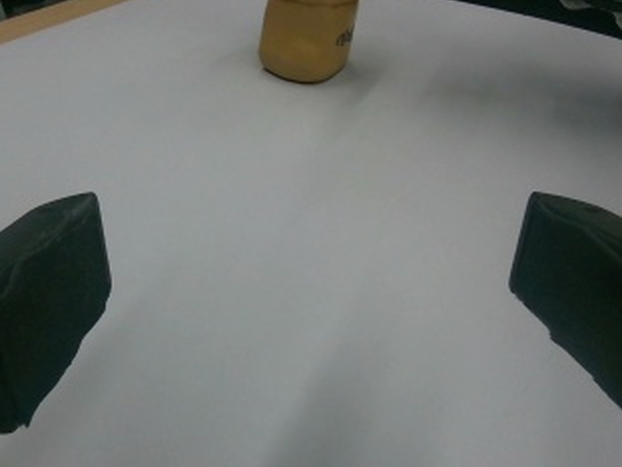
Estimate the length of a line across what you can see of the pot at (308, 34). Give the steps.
Real size ≈ 7.0 cm
Edge pixels: (262, 35), (351, 35)
Size in pixels = 351 - 262 = 89 px
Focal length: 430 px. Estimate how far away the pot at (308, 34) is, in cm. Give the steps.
Depth = focal length * real size / size in pixels = 430 * 7.0 / 89 = 33.8 cm
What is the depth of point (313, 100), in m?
0.329
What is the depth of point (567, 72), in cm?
40.2
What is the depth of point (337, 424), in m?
0.155
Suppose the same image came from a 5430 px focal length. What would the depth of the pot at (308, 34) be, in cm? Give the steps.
Depth = focal length * real size / size in pixels = 5430 * 7.0 / 89 = 427.1 cm
